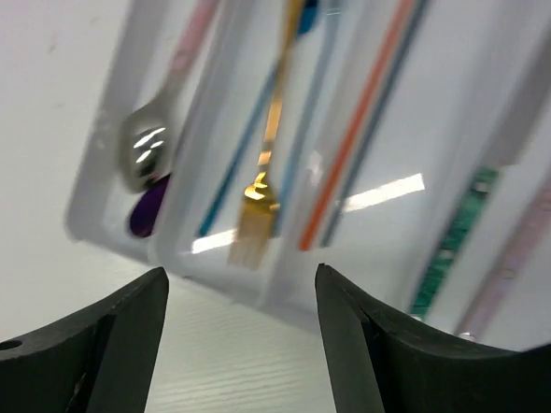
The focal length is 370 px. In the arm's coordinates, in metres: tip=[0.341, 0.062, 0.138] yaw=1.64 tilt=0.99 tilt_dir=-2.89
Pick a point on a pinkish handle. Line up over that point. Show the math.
Pinkish handle: pixel (192, 37)
Spot straight below the gripper: (288, 268)
Gap right in the picture: about -0.064 m
Gap up in the picture: about 0.169 m
Picture right, in the arm's axes = (cos(yaw), sin(yaw)) = (cos(1.64), sin(1.64)) = (-0.069, 0.998)
Picture up, in the arm's axes = (-sin(yaw), cos(yaw)) = (-0.998, -0.069)
Move = gap right * picture right + gap up * picture up = -0.064 * (-0.069, 0.998) + 0.169 * (-0.998, -0.069) = (-0.164, -0.076) m
Target = tip + move = (0.341, 0.062) + (-0.164, -0.076) = (0.177, -0.014) m
Distance to move = sqrt((-0.164)^2 + (-0.076)^2) = 0.181 m
Lined up to begin with (within 0.02 m)? 0.181 >= 0.02, so no
